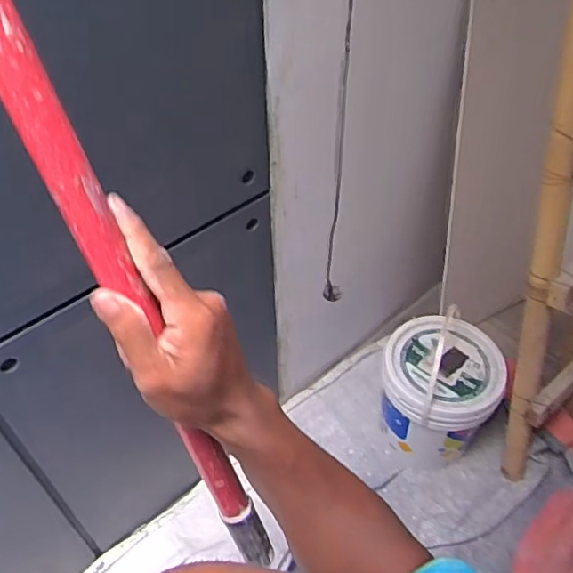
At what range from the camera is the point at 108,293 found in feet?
1.090

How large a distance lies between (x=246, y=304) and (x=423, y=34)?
74.1 centimetres

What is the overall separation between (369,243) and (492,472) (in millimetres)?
711

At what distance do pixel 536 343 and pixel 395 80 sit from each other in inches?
28.40

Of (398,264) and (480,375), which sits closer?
(480,375)

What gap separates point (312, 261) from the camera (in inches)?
49.54

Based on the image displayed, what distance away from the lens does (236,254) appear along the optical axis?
1.151m

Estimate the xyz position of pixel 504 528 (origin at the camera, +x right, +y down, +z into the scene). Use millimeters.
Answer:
(563, 625, 1489)

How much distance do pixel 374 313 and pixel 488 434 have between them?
0.450 m

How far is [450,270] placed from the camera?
5.236ft

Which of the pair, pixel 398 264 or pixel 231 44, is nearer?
pixel 231 44

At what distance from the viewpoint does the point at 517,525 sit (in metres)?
1.483

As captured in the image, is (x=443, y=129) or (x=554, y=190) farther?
(x=443, y=129)

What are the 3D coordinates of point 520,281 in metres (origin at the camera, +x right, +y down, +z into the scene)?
(0.526, -0.011, 1.301)

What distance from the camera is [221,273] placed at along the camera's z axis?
116.3cm

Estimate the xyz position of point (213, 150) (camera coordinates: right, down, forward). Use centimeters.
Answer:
(-12.2, -22.8, 97.0)

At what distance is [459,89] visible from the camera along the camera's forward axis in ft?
4.372

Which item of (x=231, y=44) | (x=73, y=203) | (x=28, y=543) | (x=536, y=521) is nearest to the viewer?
(x=73, y=203)

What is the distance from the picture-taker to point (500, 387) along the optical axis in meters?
1.425

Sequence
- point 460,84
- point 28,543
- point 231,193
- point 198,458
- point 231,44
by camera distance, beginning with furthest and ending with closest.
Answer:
1. point 460,84
2. point 28,543
3. point 231,193
4. point 231,44
5. point 198,458

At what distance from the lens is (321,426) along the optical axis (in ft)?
5.208

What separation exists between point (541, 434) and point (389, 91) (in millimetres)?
1011

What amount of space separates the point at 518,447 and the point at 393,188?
76.1cm
